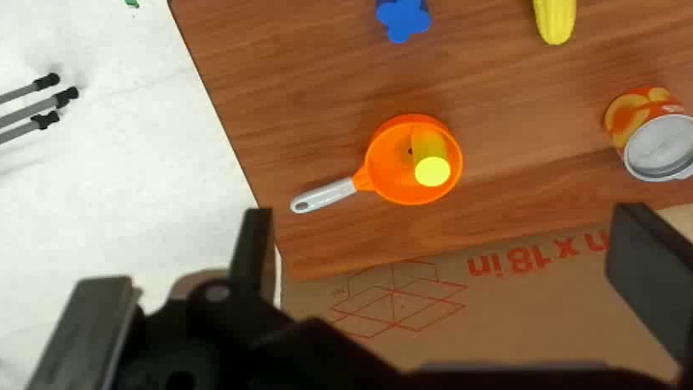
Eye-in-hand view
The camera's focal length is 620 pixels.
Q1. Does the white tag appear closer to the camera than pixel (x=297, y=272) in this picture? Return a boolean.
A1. I can't find the white tag in this picture.

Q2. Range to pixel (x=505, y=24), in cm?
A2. 52.5 centimetres.

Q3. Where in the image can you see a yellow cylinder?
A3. (x=431, y=168)

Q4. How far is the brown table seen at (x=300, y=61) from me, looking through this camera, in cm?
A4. 54.1 centimetres.

